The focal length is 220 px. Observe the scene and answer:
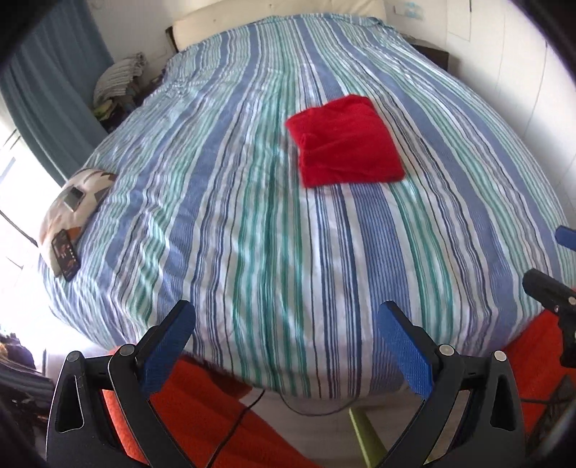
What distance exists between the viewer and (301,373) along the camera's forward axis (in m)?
0.257

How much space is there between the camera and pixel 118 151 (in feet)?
2.188

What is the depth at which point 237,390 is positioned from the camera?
0.898 feet

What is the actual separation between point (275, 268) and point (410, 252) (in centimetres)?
18.7

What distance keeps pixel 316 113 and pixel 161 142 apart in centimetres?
48.9

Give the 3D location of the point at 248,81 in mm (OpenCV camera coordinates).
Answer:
(-144, -625, 712)

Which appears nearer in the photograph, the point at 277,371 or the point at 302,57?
the point at 277,371

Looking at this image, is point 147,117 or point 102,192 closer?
point 102,192

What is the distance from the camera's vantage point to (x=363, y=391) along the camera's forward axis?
0.840ft

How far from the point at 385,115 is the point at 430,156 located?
0.521 feet

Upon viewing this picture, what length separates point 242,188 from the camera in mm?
388

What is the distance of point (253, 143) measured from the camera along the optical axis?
1.494 feet

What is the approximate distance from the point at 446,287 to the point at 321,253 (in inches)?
7.19

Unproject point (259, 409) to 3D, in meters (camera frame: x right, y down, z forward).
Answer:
(-0.087, 0.564, 0.575)

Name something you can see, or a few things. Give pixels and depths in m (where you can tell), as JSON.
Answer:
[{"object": "patterned cushion", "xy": [91, 193]}, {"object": "phone", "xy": [66, 257]}, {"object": "red garment", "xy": [347, 142], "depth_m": 0.340}, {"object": "striped bedspread", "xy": [252, 234], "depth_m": 0.335}, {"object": "orange rug", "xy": [202, 407]}, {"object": "black cable", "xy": [235, 425]}]

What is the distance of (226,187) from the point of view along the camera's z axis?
15.65 inches

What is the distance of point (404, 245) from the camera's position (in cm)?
27.5
